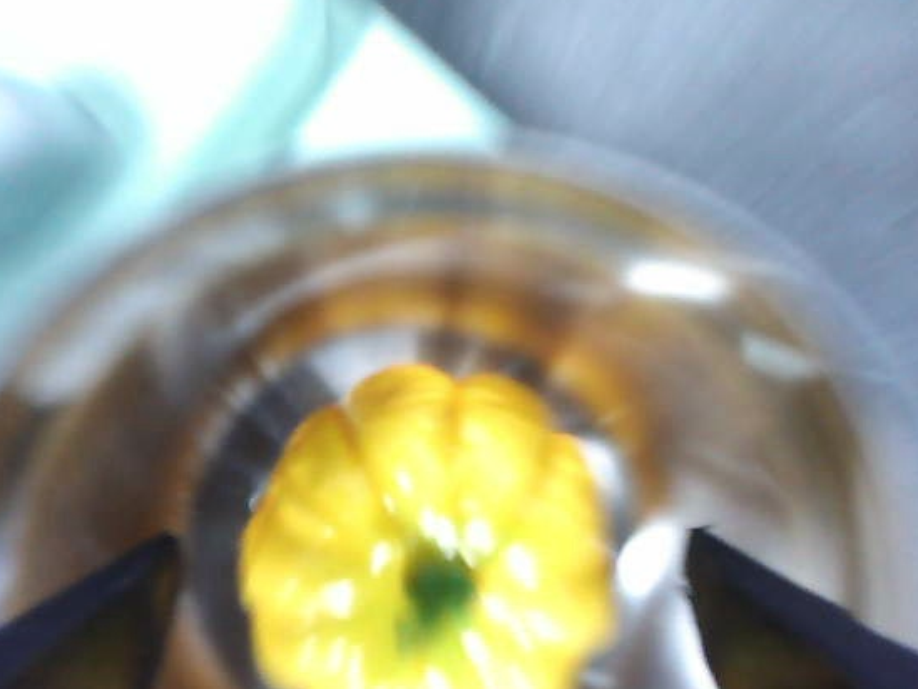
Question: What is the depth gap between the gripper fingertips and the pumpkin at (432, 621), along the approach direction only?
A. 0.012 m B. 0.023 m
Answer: A

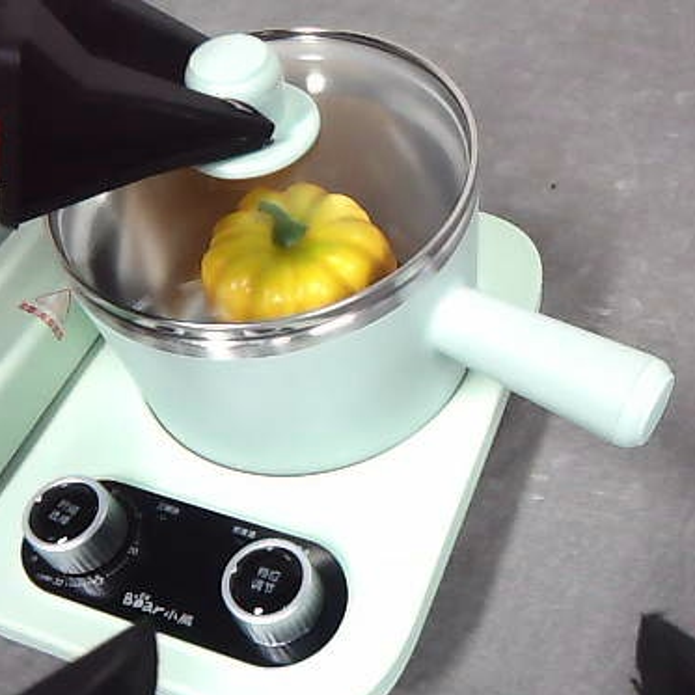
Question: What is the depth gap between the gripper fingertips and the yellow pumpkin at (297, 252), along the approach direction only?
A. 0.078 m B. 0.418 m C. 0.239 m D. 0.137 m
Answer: C

